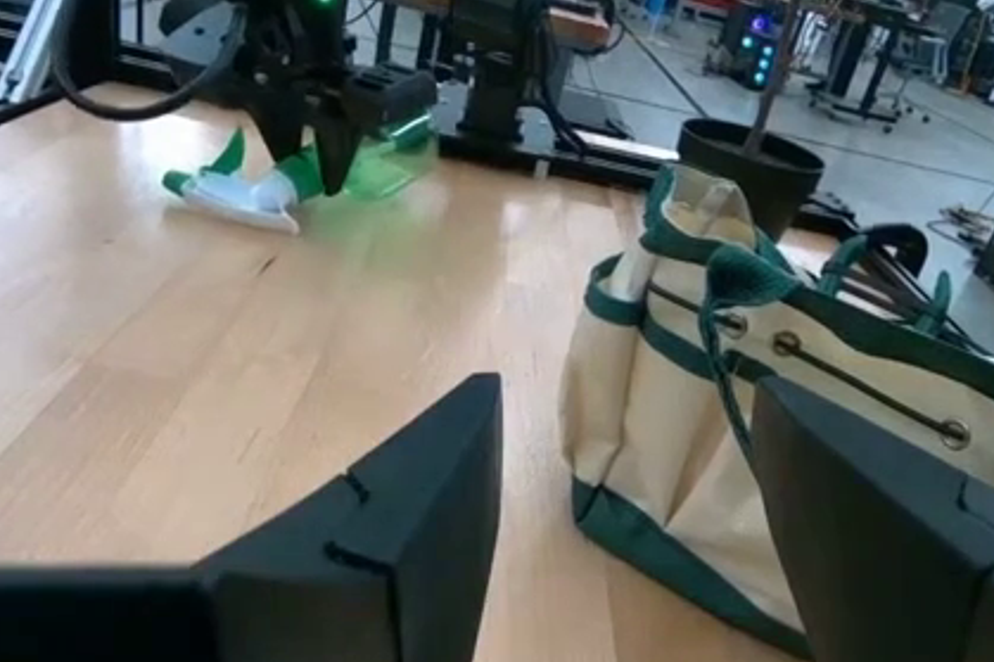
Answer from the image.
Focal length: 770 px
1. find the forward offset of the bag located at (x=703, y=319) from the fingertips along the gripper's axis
5.7 in.
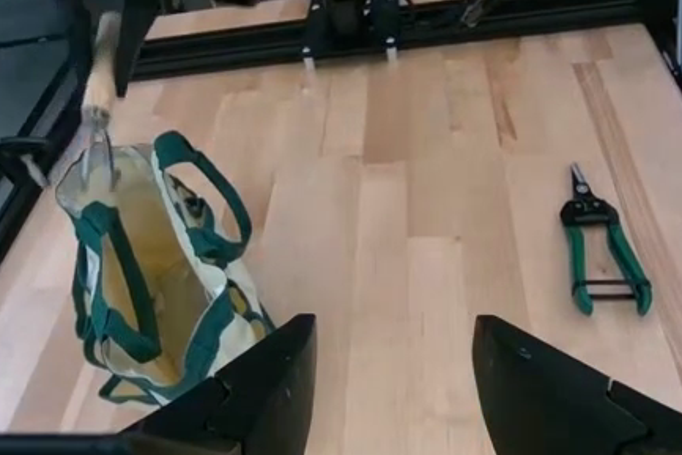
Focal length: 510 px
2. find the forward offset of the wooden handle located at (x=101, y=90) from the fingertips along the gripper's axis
8.1 in.
